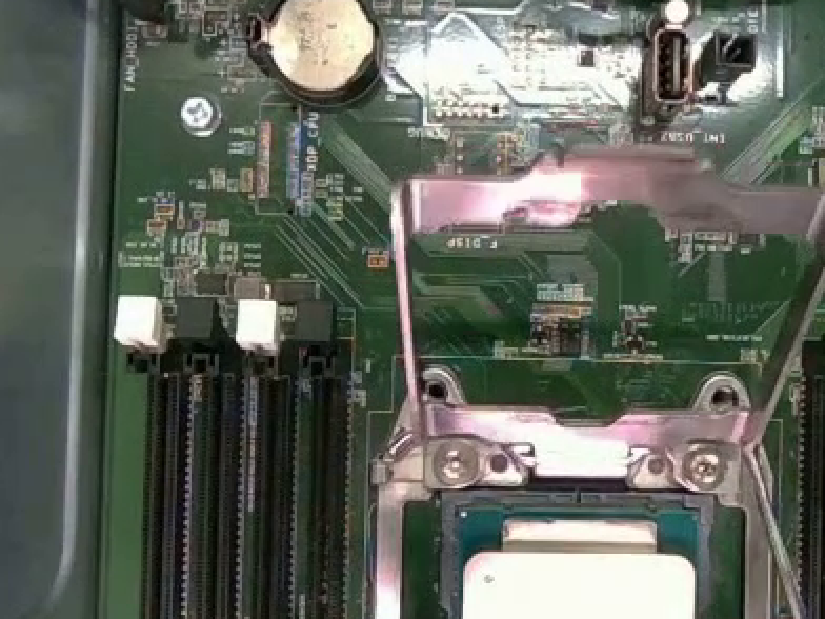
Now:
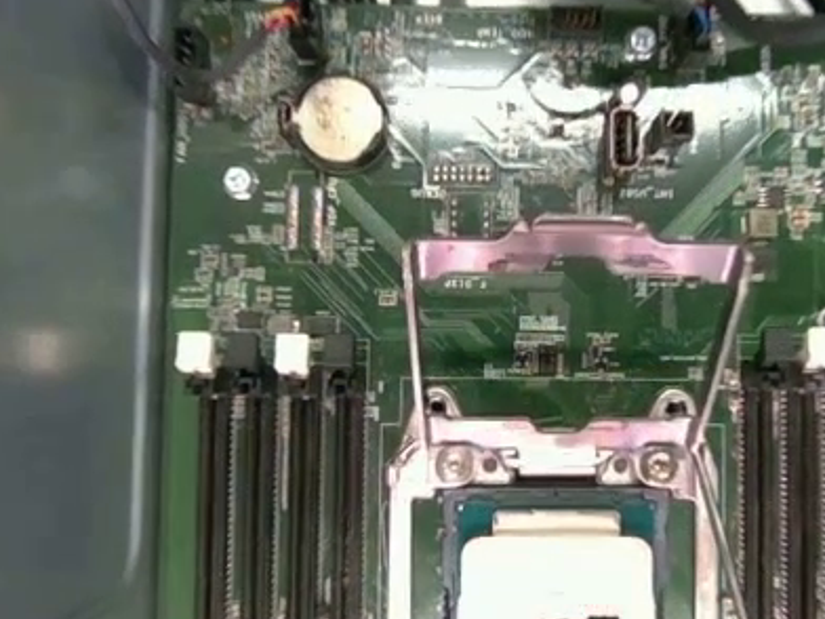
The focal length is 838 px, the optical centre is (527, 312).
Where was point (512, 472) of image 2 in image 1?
[526, 472]
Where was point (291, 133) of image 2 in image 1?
[262, 55]
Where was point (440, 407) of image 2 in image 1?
[440, 392]
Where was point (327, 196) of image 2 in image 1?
[306, 135]
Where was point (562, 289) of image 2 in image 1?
[590, 251]
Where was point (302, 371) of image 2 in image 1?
[269, 346]
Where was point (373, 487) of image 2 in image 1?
[358, 487]
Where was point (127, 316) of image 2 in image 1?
[61, 276]
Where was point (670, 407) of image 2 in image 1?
[717, 396]
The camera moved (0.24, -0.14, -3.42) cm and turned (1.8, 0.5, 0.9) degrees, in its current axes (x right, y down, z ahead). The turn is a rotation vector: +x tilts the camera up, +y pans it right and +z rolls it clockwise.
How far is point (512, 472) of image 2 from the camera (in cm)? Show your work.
Match in image 1: (526, 472)
Lens distortion: small
Without the rotation = (526, 472) rotated by (-1.8, -0.5, -0.9) degrees = (521, 500)
Disparity in y = 500 − 472 = 28 px
Pixels from centre = 500 − 312 = 188 px
Depth = (focal length × move down − pixels from centre × move ahead) ÷ disparity = (838 × (-0.14) − 188 × (-3.42)) ÷ 28 = (-117.32 − (-642.96)) ÷ 28 = 525.64 ÷ 28 = 18.8 cm
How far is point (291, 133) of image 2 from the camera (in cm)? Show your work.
Match in image 1: (262, 55)
Lens distortion: small
Without the rotation = (262, 55) rotated by (-1.8, -0.5, -0.9) degrees = (253, 87)
Disparity in y = 87 − 133 = -46 px
Pixels from centre = 87 − 312 = -225 px
Depth = (focal length × move down − pixels from centre × move ahead) ÷ disparity = (838 × (-0.14) − (-225) × (-3.42)) ÷ (-46) = (-117.32 − 769.5) ÷ (-46) = -886.82 ÷ (-46) = 19.3 cm
